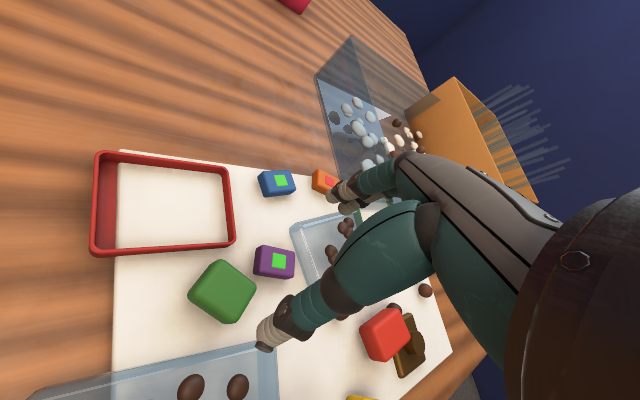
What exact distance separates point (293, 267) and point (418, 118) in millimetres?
773

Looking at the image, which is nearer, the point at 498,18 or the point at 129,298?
the point at 129,298

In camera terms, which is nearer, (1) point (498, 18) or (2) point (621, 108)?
(2) point (621, 108)

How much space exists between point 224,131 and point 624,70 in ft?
7.229

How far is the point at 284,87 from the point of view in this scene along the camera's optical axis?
0.545 metres

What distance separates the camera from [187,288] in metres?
0.285

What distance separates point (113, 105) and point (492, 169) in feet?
2.809

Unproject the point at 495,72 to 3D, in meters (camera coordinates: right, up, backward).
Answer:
(1.295, 0.941, -1.894)

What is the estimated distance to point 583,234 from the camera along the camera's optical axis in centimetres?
3.9

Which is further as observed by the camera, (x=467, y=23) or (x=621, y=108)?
(x=467, y=23)

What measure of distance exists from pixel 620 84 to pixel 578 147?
370 mm

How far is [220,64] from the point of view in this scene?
0.451m

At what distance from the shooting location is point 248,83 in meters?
0.479

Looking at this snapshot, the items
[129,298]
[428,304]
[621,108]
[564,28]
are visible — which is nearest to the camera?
[129,298]

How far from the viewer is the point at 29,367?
202 millimetres

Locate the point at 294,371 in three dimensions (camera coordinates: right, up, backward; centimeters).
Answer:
(-3.3, -21.9, -32.8)

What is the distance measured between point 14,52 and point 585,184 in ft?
7.460

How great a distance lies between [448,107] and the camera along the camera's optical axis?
83.3cm

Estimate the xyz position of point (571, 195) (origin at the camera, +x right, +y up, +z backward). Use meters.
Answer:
(1.533, 0.027, -1.565)

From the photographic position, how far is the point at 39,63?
0.280 metres

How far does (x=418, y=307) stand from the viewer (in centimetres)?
55.1

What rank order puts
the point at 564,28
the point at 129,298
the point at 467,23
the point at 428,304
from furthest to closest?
1. the point at 467,23
2. the point at 564,28
3. the point at 428,304
4. the point at 129,298

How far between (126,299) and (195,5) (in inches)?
19.66
